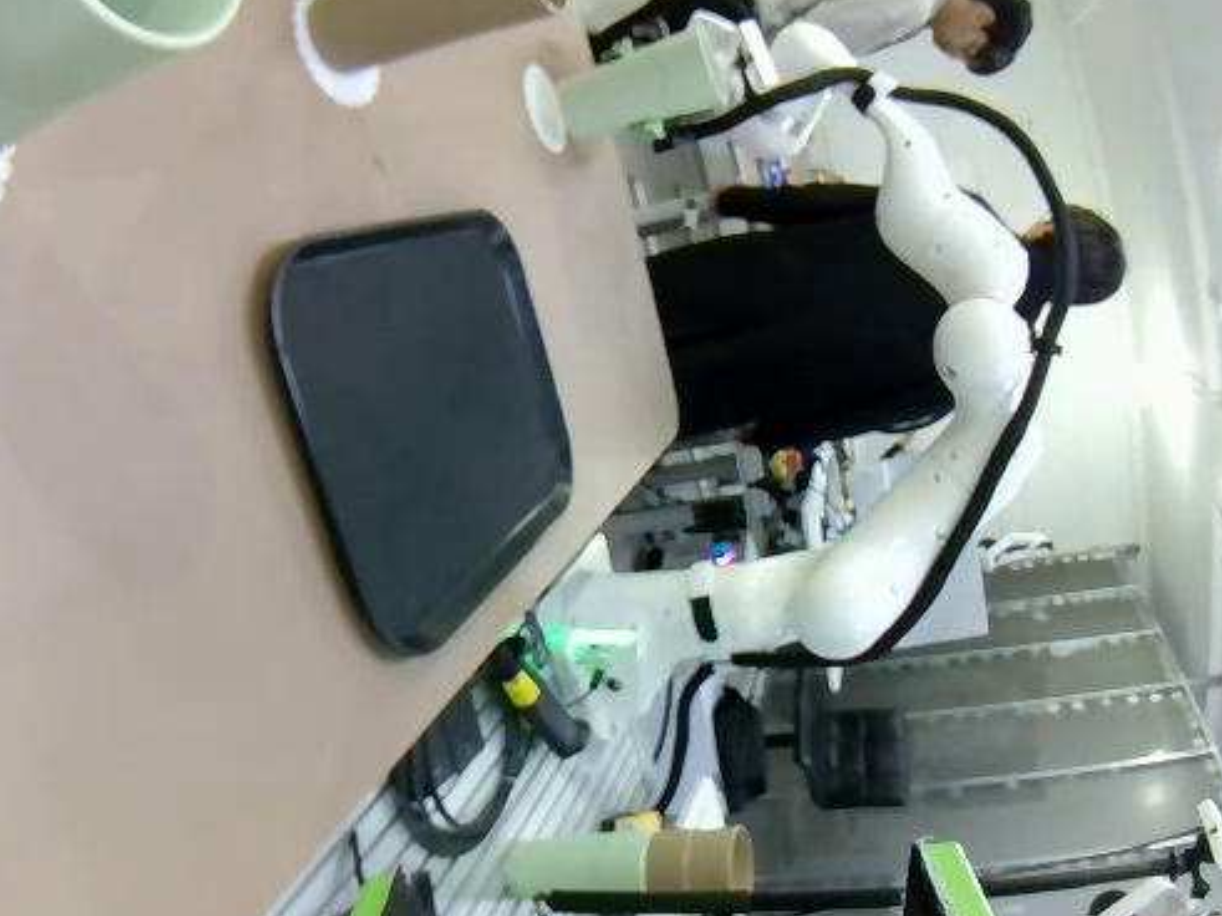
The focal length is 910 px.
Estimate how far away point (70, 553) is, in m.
0.33
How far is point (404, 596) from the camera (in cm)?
56.1
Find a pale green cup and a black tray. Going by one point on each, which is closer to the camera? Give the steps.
Pale green cup: pixel (13, 33), depth ≈ 17.8 cm
Black tray: pixel (406, 342), depth ≈ 59.4 cm
Compare the depths: 17.8 < 59.4
Closer: pale green cup
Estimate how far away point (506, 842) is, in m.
0.92
